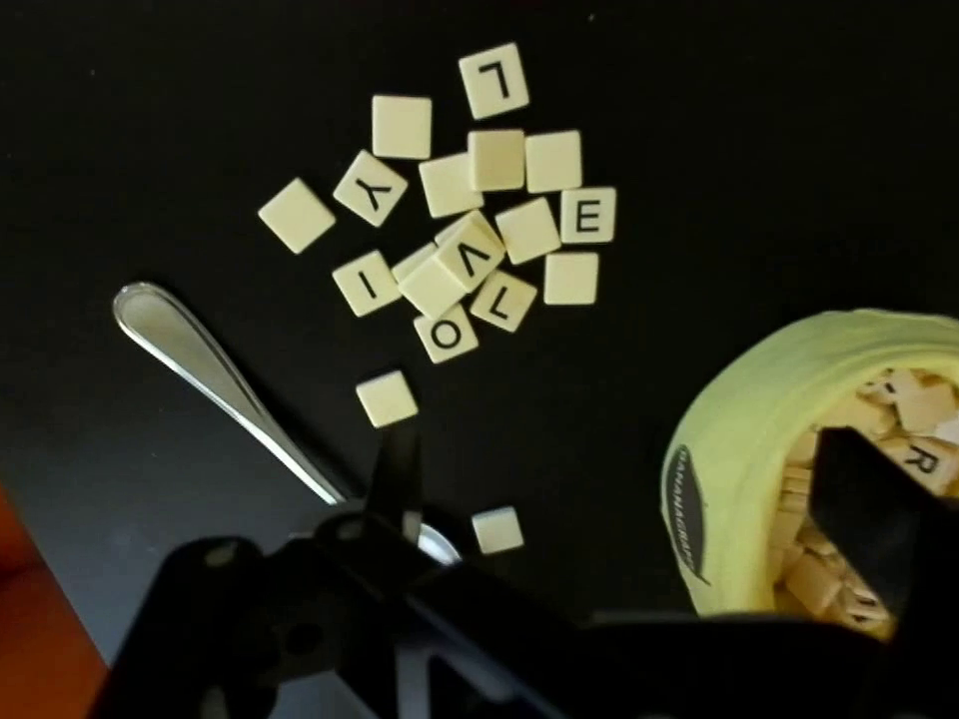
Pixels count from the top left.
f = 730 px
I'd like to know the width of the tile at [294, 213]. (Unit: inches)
0.8 inches

